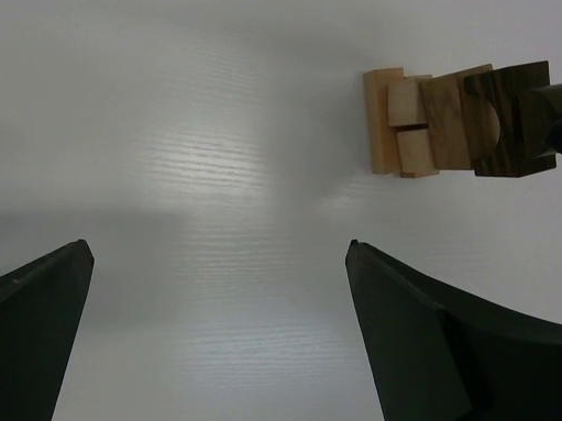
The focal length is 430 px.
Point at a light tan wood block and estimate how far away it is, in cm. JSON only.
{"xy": [377, 80], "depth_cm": 30.5}
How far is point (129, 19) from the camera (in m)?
0.261
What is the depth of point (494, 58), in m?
0.349
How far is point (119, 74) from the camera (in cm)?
26.1
